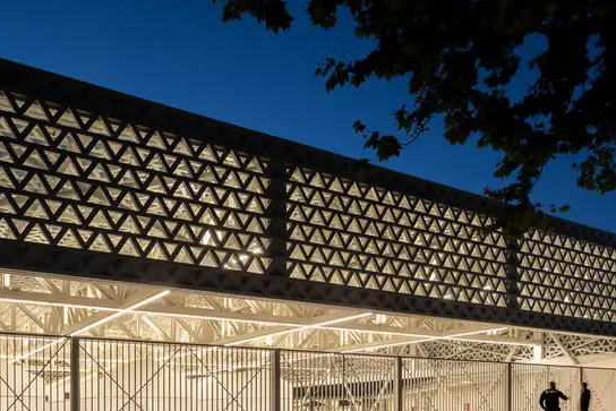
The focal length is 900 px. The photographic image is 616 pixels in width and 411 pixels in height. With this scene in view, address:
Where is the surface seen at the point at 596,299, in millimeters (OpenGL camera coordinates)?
(14063, -4576, -43752)

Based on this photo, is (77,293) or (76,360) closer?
(76,360)

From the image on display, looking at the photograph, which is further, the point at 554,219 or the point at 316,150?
the point at 554,219

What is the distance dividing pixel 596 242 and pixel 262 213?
21.2 metres

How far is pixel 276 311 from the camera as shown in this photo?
35.9 metres

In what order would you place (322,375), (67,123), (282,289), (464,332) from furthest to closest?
(464,332), (282,289), (67,123), (322,375)

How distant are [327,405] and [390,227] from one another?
597 inches

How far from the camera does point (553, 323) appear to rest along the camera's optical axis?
4111 centimetres

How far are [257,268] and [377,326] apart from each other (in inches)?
382

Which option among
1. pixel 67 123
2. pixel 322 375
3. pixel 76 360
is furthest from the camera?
pixel 67 123

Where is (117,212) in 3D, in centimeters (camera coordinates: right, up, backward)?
(-563, -19, -2653)

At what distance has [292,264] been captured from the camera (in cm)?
3128

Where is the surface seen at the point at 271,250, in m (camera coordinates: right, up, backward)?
(-1.25, -1.54, -30.64)

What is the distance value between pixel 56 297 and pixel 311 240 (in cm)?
907

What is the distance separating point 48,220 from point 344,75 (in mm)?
17059

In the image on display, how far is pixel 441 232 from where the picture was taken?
37125mm

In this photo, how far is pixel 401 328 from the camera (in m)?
40.0

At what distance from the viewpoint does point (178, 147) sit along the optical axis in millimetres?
28801

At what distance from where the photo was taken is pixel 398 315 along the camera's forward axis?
3522 cm

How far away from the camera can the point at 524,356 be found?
5080cm

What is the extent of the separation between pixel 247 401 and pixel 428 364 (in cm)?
728

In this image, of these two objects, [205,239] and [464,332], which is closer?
[205,239]

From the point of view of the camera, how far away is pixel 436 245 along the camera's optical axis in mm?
36809
